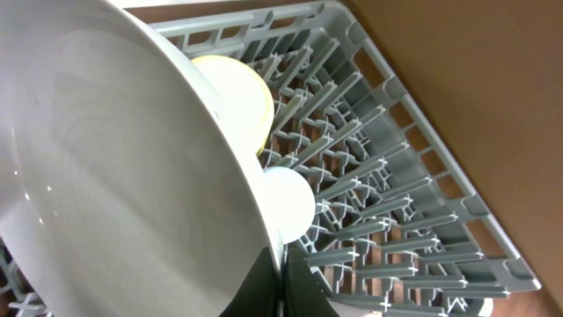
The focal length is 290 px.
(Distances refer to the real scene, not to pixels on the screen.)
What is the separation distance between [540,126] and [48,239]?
1.579ft

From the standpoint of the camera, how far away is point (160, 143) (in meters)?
0.125

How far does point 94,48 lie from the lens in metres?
0.118

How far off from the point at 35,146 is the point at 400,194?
15.91 inches

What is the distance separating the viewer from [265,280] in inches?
2.77

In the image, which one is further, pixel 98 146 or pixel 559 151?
pixel 559 151

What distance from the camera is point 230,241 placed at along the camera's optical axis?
0.126m

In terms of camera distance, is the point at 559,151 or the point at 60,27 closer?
the point at 60,27

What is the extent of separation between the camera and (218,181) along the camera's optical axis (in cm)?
11.8

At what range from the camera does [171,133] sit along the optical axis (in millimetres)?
120

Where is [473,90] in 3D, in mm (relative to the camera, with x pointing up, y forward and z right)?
(87, 364, 251)

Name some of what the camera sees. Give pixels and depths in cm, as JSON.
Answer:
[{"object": "grey dishwasher rack", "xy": [422, 177], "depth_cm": 38.9}, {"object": "pale round cup", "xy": [290, 202], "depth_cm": 21.4}, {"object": "yellow bowl", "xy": [238, 88], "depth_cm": 28.0}, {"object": "pale grey plate", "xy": [115, 177], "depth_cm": 14.4}]

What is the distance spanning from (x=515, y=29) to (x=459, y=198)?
0.680ft

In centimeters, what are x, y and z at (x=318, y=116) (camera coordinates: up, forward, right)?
(6.0, 42.4, 5.9)

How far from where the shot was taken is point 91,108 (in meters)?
0.134

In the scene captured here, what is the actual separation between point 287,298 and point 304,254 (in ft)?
0.886

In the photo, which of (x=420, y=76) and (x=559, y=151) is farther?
(x=420, y=76)

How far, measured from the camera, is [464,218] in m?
0.379
